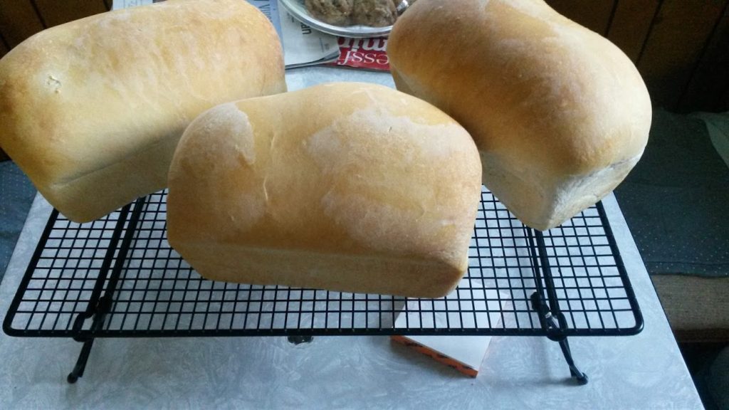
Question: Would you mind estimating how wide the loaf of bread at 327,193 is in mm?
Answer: Maybe 134 mm.

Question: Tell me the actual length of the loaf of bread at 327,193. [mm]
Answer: Around 205 mm long.

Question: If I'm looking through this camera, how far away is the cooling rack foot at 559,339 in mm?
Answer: Somewhere near 539 mm.

